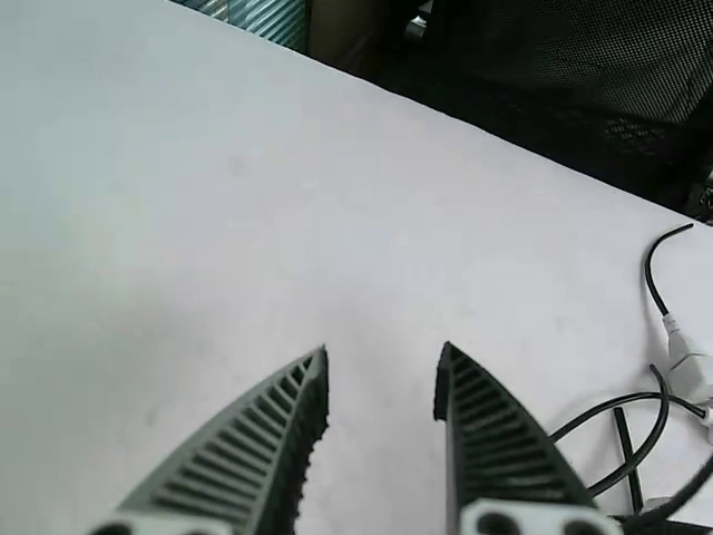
Can you tell if pixel (171, 369) is closer to the camera than pixel (599, 348)?
A: Yes B: No
-> A
Pixel (510, 62) nearer to the lens than pixel (134, 439)?
A: Yes B: No
-> B
Measure pixel (171, 369) to pixel (134, 439), straight line.
A: 42 mm B: 28 mm
-> A
How far is pixel (591, 259) from me, looking through this camera?
A: 99 mm B: 197 mm C: 776 mm D: 391 mm
-> D
